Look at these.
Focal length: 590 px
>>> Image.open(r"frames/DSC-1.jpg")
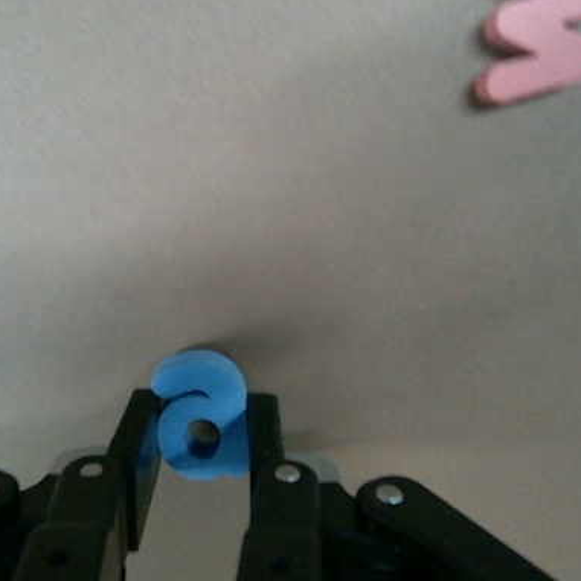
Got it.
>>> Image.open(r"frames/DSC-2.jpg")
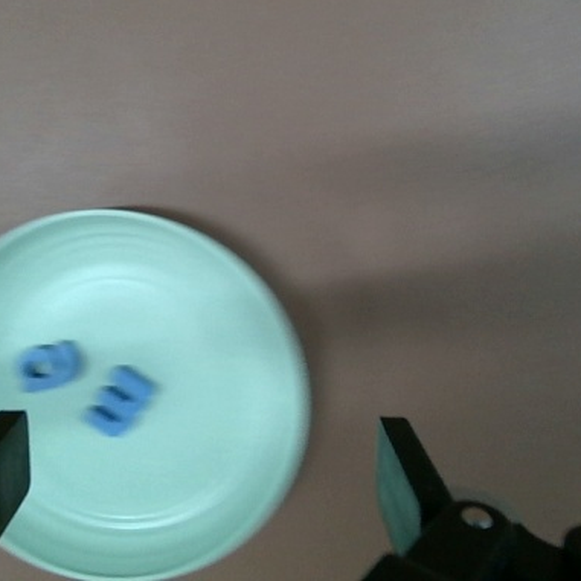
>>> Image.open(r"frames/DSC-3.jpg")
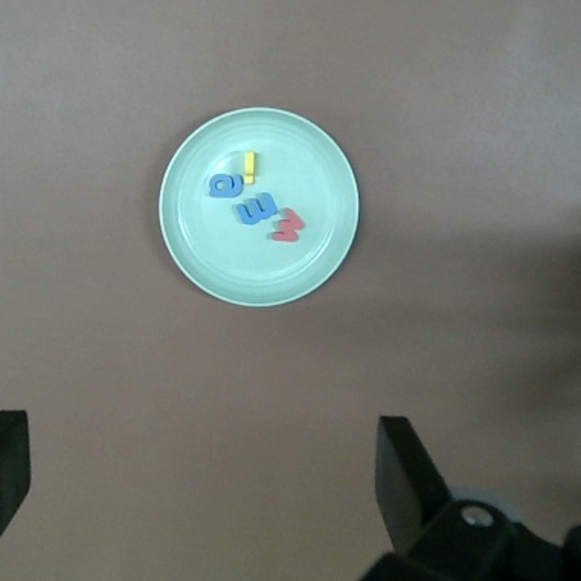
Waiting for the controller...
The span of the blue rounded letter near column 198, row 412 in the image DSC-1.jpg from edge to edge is 22 mm.
